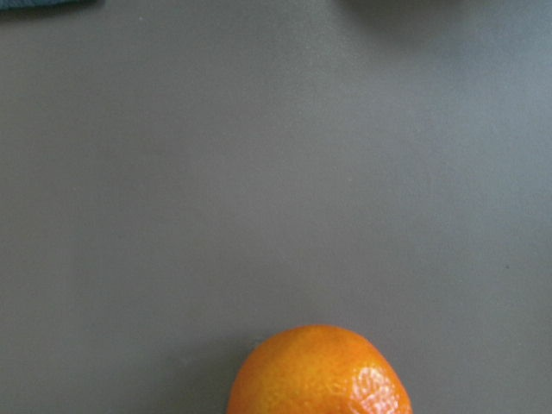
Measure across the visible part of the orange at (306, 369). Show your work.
True span: about 5.9 cm
Endpoints: (241, 369), (392, 369)
Apparent span = 392 - 241 = 151 px
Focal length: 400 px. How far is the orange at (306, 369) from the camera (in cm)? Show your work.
Depth = focal length * true span / apparent span = 400 * 5.9 / 151 = 15.6 cm
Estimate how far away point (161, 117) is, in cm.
19.8
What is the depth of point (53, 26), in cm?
20.1
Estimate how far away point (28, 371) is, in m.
0.185
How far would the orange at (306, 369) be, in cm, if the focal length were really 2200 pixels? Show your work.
Depth = focal length * true span / apparent span = 2200 * 5.9 / 151 = 86.0 cm
